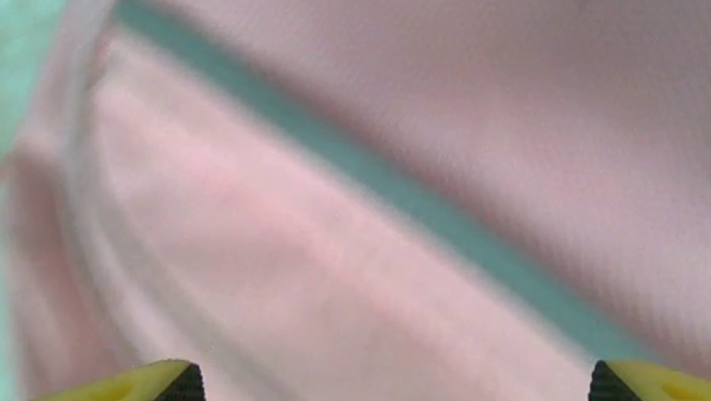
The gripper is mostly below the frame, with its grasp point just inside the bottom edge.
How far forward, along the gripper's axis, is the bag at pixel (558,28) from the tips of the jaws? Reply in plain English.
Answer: Still 5.8cm.
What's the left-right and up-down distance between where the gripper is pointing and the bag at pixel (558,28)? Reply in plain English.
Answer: I'd say 3.3cm right and 3.8cm up.
